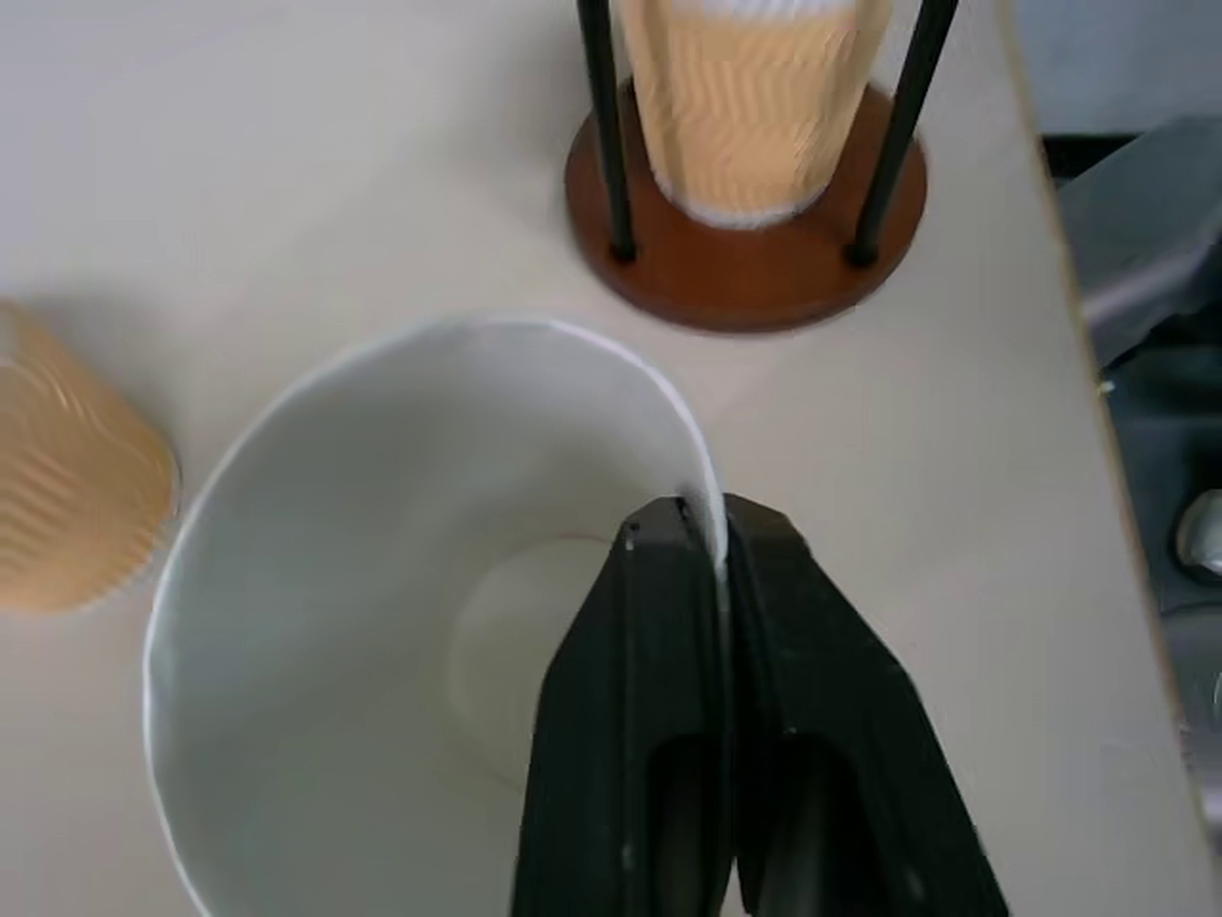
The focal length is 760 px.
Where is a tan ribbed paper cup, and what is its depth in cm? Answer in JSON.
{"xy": [749, 85], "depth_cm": 17.5}
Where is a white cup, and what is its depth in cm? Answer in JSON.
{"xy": [384, 564], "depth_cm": 12.6}
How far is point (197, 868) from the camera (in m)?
0.08
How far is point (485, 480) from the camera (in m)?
0.13
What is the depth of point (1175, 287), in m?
0.29
